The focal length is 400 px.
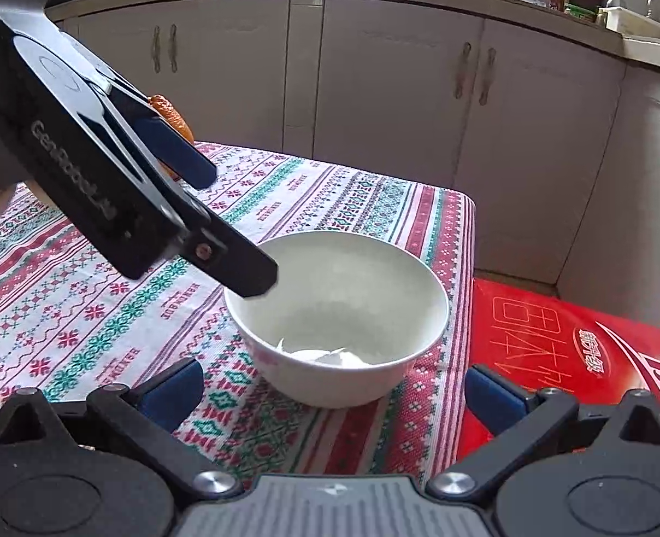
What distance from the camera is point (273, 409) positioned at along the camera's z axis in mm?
199

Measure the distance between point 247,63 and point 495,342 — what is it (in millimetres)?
971

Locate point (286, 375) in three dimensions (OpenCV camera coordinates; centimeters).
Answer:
(-1.9, 4.6, 17.3)

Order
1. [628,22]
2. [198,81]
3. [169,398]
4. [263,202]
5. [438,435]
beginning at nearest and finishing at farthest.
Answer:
[169,398], [438,435], [263,202], [628,22], [198,81]

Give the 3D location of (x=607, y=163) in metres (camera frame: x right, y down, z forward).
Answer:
(0.697, -0.266, 0.827)

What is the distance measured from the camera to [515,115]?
34.27 inches

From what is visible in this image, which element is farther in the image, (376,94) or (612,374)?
(376,94)

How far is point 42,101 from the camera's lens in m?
0.07

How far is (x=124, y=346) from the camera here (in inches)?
8.83

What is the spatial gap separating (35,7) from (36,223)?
29.4cm

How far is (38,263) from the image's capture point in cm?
27.9

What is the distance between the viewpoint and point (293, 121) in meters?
1.03

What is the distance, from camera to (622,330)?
0.928 feet

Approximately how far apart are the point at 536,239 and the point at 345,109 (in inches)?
24.63

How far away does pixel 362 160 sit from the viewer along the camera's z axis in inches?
41.11

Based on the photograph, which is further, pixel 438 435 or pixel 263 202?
pixel 263 202

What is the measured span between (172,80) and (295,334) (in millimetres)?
1073

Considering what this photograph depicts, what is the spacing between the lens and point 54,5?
946 mm

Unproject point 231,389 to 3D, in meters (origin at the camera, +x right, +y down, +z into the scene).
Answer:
(-0.053, 0.064, 0.206)

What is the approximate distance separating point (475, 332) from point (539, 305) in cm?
7.8

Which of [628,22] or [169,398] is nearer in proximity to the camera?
[169,398]

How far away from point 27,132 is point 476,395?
15.0 cm

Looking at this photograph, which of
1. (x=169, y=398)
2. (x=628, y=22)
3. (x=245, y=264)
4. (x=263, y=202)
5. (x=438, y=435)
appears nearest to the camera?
(x=169, y=398)
